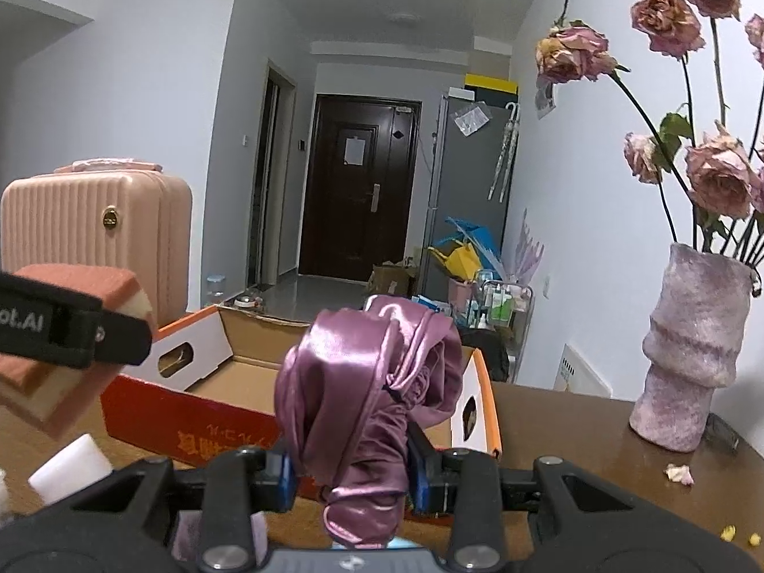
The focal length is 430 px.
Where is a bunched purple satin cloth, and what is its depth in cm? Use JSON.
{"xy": [363, 387], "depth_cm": 9.8}
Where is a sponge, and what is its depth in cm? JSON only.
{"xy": [64, 382], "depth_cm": 12.4}
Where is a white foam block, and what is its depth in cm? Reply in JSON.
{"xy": [70, 468], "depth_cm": 22.2}
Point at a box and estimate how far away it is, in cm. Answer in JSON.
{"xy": [244, 370], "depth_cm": 51.1}
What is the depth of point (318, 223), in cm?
474.0
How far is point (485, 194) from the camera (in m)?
2.760
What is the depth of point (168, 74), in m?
2.362
